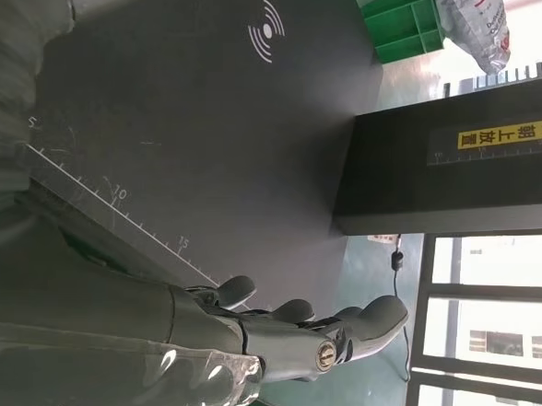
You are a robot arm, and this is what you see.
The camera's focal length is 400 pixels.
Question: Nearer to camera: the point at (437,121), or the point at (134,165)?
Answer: the point at (134,165)

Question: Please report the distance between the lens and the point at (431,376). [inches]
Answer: 101.9 inches

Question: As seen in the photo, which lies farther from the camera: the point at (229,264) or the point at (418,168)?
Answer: the point at (418,168)

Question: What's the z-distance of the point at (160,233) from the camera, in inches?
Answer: 8.9 inches

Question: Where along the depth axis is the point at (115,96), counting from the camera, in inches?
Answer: 8.3 inches

